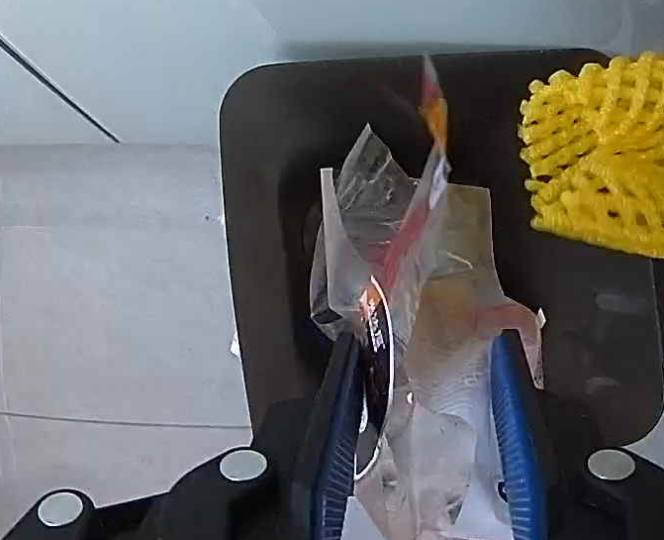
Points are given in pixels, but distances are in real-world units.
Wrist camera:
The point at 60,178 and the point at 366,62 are 439 millimeters apart.
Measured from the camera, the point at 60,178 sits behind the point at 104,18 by 354 millimeters.
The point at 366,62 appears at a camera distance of 277 millimeters.
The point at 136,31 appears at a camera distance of 258 millimeters.
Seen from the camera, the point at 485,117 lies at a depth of 301 millimeters.
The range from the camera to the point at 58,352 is 603 millimeters.
